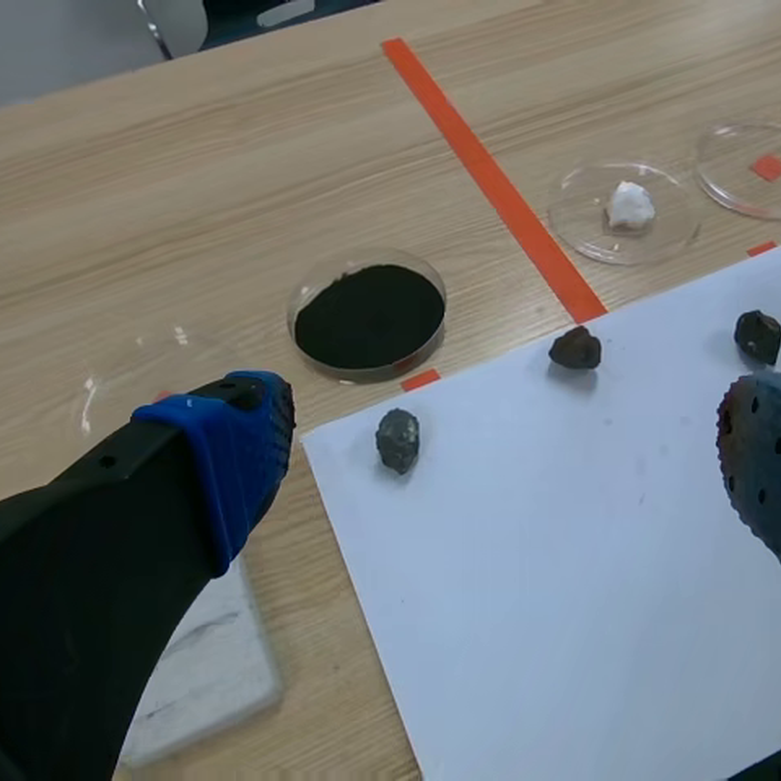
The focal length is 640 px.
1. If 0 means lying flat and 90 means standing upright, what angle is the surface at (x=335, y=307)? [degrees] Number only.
2
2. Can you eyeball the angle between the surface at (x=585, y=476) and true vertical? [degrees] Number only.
89
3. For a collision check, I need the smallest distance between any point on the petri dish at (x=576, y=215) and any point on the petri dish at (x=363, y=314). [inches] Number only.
3.2
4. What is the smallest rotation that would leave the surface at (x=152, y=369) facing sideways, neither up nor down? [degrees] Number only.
90
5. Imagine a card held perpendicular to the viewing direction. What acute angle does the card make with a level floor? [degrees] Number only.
35
